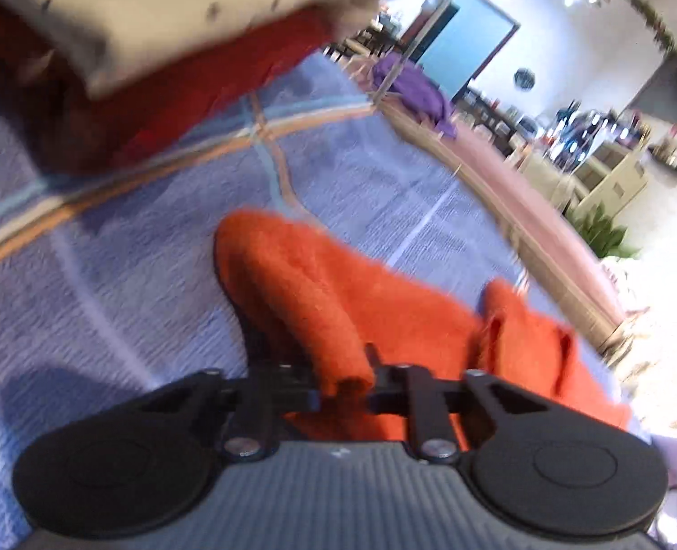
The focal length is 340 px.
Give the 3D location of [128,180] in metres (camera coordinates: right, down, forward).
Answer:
(-0.098, -0.044, 0.129)

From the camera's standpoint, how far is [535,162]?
81.97 inches

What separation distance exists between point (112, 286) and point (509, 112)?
4.89m

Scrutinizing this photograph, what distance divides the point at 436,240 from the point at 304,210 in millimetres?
140

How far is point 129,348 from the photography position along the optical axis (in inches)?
4.55

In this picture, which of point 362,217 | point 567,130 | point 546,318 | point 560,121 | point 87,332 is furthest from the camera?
point 560,121

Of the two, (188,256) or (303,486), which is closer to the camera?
(303,486)

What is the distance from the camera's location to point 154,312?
0.13m

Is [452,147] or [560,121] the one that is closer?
[452,147]

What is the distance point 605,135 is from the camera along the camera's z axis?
6.588 ft

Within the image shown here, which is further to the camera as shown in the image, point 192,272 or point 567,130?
point 567,130

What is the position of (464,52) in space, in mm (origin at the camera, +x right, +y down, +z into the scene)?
(1746, -3051, 3627)

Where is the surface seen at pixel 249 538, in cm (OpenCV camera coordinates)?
(-1.3, 4.0, 3.8)

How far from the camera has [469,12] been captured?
326.4cm

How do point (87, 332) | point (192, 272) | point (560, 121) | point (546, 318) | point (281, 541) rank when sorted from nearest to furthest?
point (281, 541) < point (87, 332) < point (192, 272) < point (546, 318) < point (560, 121)

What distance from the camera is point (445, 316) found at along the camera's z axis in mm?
195

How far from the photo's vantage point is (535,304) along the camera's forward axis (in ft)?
1.19

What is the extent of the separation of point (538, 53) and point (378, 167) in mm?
4854

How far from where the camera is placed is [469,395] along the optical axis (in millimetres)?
84

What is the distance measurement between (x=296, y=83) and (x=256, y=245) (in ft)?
0.59

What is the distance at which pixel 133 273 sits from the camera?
0.13m

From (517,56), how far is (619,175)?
9.444 feet

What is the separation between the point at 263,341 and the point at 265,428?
0.09 m
